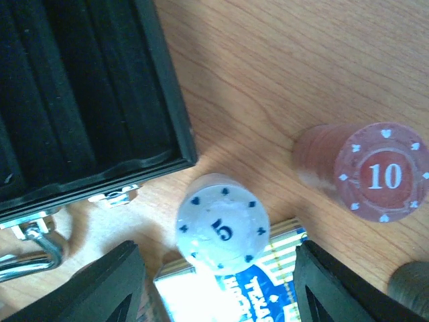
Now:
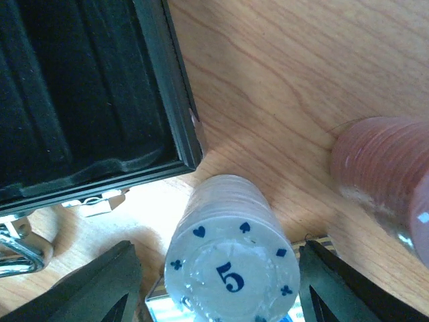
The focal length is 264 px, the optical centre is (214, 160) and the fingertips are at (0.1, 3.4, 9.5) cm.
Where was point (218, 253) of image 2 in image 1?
[210, 214]
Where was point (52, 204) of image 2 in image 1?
[82, 198]
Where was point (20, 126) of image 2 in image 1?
[47, 141]
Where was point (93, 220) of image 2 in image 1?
[104, 219]
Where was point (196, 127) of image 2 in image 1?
[193, 135]
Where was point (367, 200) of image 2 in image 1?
[316, 179]
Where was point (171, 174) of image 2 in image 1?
[178, 169]
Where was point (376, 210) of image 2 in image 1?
[322, 185]
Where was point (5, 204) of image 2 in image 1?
[44, 200]
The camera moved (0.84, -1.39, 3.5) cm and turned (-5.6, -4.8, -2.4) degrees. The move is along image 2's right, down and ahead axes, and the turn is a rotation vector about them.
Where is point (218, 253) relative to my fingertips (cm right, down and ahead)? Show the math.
Match in image 1: (210, 214)
Lens distortion: small
Corrected for the turn = (210, 214) rotated by (5.6, 4.8, 2.4) degrees = (230, 188)
Disparity in y = 188 - 253 = -65 px
Pixels from centre = 188 - 160 = 28 px
Depth = (focal length * move down - pixels from centre * move ahead) / disparity = (264 * (-1.39) - 28 * 3.5) / (-65) = (-366.96 - 98) / (-65) = -464.96 / (-65) = 7.2 cm
Right of the camera = (x - centre x) * depth / focal length = (218 - 214) * 7.2 / 264 = 0.1 cm
Down from the camera = (y - centre y) * depth / focal length = (253 - 160) * 7.2 / 264 = 2.5 cm
Offset = (right, down, depth) - fingertips = (0.1, 2.5, 7.2) - (0.1, 3.4, 9.5) = (0.0, -0.9, -2.3) cm
If I closed now, would that point be between the fingertips? maybe
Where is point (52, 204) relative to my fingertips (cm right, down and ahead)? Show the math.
Match in image 1: (82, 198)
Lens distortion: small
Corrected for the turn = (82, 198) rotated by (5.6, 4.8, 2.4) degrees = (109, 166)
Disparity in x = 109 - 52 = 57 px
Pixels from centre = 109 - 214 = -105 px
Depth = (focal length * move right - pixels from centre * move ahead) / disparity = (264 * 0.84 - (-105) * 3.5) / 57 = (221.76 - (-367.5)) / 57 = 589.26 / 57 = 10.3 cm
Right of the camera = (x - centre x) * depth / focal length = (52 - 214) * 10.3 / 264 = -6.3 cm
Down from the camera = (y - centre y) * depth / focal length = (204 - 160) * 10.3 / 264 = 1.7 cm
Offset = (right, down, depth) - fingertips = (-6.3, 1.7, 10.3) - (0.1, 3.4, 9.5) = (-6.4, -1.7, 0.8) cm
If I closed now, would that point be between the fingertips? no
